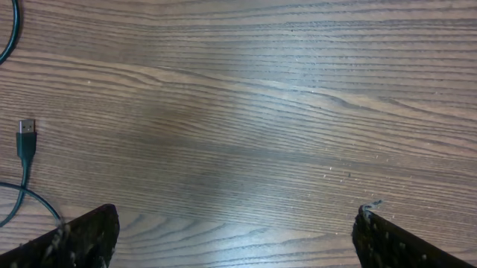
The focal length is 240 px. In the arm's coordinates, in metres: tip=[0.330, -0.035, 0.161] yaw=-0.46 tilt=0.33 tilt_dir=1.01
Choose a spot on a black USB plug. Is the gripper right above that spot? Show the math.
Black USB plug: pixel (26, 139)
Where the gripper would land: (233, 146)
Error right in the image ≈ -0.212 m
Error up in the image ≈ 0.007 m
Image right, in the arm's axes = (cos(yaw), sin(yaw)) = (cos(-0.46), sin(-0.46)) = (0.896, -0.444)
Image up, in the arm's axes = (-sin(yaw), cos(yaw)) = (0.444, 0.896)
Move = error right × image right + error up × image up = -0.212 × (0.896, -0.444) + 0.007 × (0.444, 0.896) = (-0.187, 0.100) m
Target = tip + move = (0.330, -0.035) + (-0.187, 0.100) = (0.143, 0.065) m
Distance to move = √((-0.187)² + 0.100²) = 0.212 m
Lined up (within 0.02 m)? 0.212 ≥ 0.02, so no
